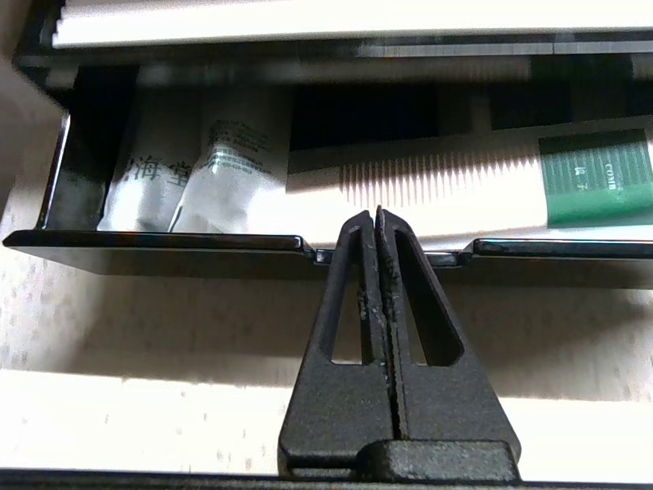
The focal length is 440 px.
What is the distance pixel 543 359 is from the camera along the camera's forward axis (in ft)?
0.449

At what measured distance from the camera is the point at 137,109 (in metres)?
0.156

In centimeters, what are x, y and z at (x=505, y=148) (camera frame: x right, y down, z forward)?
(5.7, -3.1, 14.0)

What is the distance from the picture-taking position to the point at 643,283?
0.130m

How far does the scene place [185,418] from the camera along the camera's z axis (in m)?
0.144

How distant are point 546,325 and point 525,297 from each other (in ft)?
0.036

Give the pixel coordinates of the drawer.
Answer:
(175,242)

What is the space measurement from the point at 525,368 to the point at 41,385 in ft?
0.531

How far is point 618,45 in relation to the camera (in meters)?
0.107

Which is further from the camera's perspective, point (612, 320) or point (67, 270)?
point (67, 270)

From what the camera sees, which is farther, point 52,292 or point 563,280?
point 52,292

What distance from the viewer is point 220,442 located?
14.1 cm

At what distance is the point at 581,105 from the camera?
0.452ft

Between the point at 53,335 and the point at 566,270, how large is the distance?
0.169 metres

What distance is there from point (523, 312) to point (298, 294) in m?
0.074

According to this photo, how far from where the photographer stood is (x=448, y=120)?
0.474 feet

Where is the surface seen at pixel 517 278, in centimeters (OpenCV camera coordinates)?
(5.7, 1.0, 13.1)
